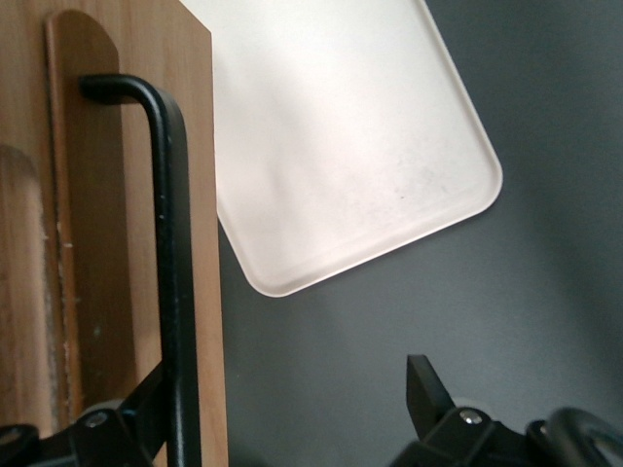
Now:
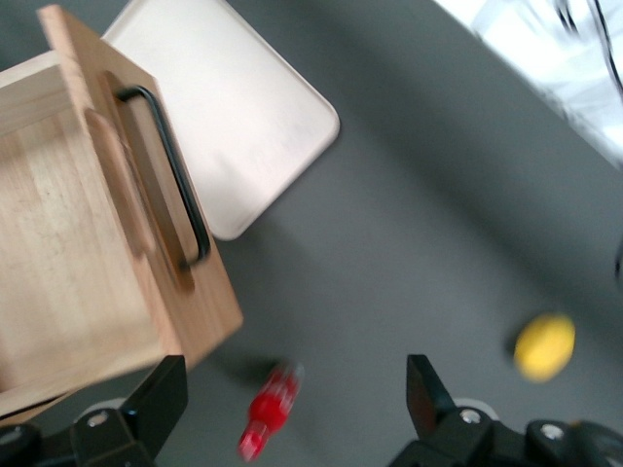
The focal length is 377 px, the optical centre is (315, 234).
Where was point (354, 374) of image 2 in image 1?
out of view
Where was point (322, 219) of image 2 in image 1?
[412, 320]
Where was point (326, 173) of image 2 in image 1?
[445, 258]
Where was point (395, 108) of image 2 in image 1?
[594, 202]
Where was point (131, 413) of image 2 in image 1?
on the gripper
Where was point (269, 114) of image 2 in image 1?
[392, 136]
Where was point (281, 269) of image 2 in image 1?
[325, 365]
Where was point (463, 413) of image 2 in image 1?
on the gripper
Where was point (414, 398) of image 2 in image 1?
on the gripper
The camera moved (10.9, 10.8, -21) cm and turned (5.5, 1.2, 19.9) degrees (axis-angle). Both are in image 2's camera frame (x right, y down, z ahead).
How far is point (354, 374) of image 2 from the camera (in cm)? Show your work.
Match in image 1: out of view, so can't triangulate
Depth ≈ 58.0 cm
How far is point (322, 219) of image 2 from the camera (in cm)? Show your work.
Match in image 1: (412, 320)
Lens distortion: small
Without the rotation = (412, 320) rotated by (-5.5, -1.2, -19.9) degrees = (436, 320)
Disparity in x = 436 - 322 = 114 px
Pixels from centre = 436 - 315 = 121 px
Depth = (focal length * move right - pixels from centre * move ahead) / disparity = (377 * 10.9 - 121 * (-21)) / 114 = (4109.3 - (-2541)) / 114 = 6650.3 / 114 = 58.3 cm
